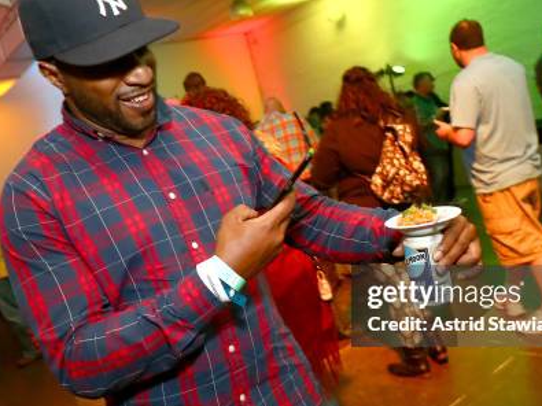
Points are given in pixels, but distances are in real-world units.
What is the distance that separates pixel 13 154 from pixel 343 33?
686cm

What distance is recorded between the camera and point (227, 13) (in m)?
10.1

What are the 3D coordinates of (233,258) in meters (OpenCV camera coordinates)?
(-0.07, 0.10, 1.03)

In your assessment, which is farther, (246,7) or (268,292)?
(246,7)

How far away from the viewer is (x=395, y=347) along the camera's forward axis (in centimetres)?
359

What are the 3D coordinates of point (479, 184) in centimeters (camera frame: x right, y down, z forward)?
(136, -12, 355)

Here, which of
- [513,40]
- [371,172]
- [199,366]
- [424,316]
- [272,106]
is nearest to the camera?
[199,366]

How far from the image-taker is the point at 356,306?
132 inches

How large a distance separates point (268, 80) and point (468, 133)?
9528mm

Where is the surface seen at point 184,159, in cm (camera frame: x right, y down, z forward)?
(-20, -10, 130)

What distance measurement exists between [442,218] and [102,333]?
0.73 m

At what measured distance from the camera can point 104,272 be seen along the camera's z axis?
1.13m

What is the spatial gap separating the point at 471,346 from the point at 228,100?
2.28 meters

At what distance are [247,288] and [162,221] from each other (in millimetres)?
275

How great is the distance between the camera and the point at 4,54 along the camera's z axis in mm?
7681

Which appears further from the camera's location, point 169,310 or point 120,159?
point 120,159

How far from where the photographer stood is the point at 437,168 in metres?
6.82

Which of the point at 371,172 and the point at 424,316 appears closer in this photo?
the point at 424,316

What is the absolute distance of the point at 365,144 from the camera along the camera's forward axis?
3.31 meters

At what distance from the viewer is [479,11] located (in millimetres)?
8087

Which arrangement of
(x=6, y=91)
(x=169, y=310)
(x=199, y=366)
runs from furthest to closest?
1. (x=6, y=91)
2. (x=199, y=366)
3. (x=169, y=310)

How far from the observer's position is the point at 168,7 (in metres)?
8.74

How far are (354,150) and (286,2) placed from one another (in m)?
7.93
